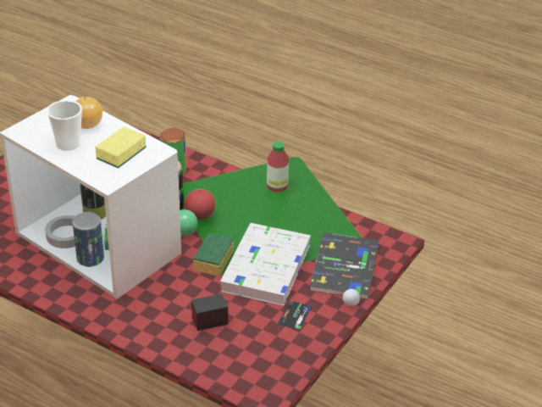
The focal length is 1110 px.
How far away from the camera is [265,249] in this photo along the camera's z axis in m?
2.69

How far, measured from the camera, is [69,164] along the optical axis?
8.188 ft

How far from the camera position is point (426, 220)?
3961 millimetres

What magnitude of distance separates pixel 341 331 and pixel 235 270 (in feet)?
0.98

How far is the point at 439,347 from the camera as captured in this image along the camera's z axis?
346.6 cm

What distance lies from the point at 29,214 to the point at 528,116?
2.42m

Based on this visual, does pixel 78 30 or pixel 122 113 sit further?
pixel 78 30

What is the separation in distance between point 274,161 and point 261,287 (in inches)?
16.48

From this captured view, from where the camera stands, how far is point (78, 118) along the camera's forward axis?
2.49 meters

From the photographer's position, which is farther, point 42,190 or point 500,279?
point 500,279

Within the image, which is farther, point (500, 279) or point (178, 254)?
point (500, 279)

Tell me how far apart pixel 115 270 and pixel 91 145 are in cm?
29.1

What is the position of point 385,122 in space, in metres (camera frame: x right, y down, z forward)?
(0.459, -0.323, 4.452)

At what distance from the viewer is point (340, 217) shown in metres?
2.85

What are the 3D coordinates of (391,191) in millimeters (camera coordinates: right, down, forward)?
(444, -45, 4094)

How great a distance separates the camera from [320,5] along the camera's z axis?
521.8 cm

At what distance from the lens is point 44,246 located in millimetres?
2720
